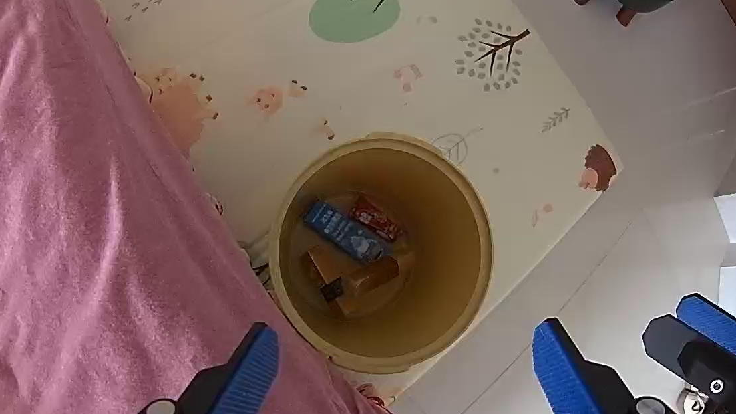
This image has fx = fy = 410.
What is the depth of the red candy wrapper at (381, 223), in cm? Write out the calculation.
Actual size ≈ 10.1 cm
Edge pixels: (354, 204), (399, 235)
Size in the image = sqrt((399 - 354)^2 + (235 - 204)^2) = 55 px
Depth = focal length * actual size / size in the image = 410 * 10.1 / 55 = 75.3 cm
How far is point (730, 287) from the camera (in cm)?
110.2
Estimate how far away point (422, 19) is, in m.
0.849
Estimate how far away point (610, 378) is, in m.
0.083
